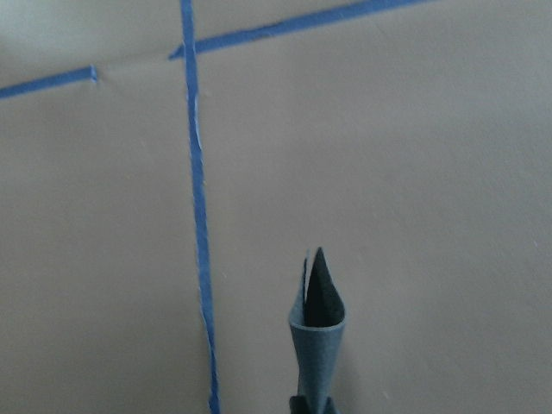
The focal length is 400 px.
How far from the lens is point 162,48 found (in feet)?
1.010

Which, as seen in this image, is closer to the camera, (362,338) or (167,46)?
(362,338)

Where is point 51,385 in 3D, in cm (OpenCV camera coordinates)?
(-19.3, 15.3, 33.9)

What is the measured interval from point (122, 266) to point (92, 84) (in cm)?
15.0

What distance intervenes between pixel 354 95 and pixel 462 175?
0.085 meters

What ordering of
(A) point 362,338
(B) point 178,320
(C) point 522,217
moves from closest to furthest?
(C) point 522,217 < (A) point 362,338 < (B) point 178,320

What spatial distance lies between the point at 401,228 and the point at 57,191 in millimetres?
280

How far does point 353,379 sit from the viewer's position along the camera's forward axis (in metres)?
0.263

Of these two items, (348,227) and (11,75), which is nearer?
(348,227)

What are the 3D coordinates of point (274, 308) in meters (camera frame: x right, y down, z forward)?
(-0.002, 0.072, 0.280)

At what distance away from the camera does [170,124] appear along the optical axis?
306mm

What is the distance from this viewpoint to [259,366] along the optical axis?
0.283 meters

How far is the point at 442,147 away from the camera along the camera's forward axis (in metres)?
0.247

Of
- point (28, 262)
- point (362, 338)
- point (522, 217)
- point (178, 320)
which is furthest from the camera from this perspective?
point (28, 262)

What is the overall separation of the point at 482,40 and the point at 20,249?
393mm

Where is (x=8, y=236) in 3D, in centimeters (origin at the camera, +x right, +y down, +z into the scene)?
(-24.0, 2.8, 35.5)

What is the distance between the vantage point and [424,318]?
0.819 ft

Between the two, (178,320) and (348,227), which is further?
(178,320)

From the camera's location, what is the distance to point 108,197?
0.323 m

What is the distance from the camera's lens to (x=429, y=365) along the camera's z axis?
9.79 inches

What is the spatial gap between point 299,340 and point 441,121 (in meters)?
0.173

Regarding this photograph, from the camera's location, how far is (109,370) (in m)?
0.321

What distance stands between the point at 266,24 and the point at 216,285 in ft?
0.627
